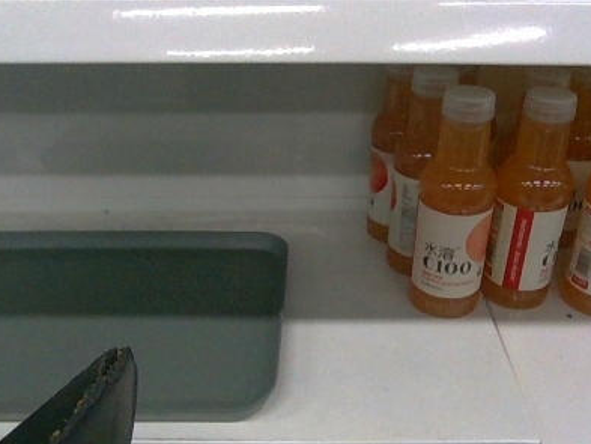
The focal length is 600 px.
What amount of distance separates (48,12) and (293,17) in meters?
0.102

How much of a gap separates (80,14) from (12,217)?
1.696ft

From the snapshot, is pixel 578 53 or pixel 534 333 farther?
pixel 534 333

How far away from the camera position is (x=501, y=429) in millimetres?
413

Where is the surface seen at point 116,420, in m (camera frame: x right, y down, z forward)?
(-0.027, 0.030, 0.093)

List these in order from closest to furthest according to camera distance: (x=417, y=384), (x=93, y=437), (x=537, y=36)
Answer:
(x=93, y=437)
(x=537, y=36)
(x=417, y=384)

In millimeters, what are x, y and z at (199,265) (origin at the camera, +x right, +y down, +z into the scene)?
(-95, 43, 601)

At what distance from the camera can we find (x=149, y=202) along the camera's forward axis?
0.701m

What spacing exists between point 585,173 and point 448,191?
5.57 inches

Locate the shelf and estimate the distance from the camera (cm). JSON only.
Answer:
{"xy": [381, 367], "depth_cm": 47.1}

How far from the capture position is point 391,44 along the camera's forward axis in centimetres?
25.7

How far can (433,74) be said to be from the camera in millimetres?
502

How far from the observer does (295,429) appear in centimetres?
41.5

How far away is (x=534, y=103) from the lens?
471 mm

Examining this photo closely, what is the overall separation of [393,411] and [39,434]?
384 mm

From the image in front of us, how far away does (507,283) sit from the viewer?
1.734 ft

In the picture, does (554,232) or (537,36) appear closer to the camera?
(537,36)

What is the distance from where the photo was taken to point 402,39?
0.840ft

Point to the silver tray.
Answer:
(78,316)
